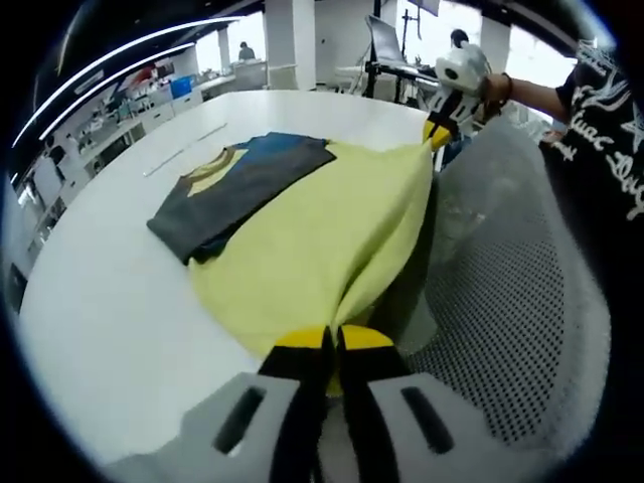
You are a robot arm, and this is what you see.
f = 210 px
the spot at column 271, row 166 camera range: 32.9 centimeters.
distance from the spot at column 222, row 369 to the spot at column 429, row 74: 100.3 centimeters.
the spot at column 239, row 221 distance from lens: 24.6 centimeters.
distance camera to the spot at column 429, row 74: 59.0 centimeters.
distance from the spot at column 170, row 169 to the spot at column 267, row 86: 246.6 centimeters.
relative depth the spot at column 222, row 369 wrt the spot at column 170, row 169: -23.2 centimeters.
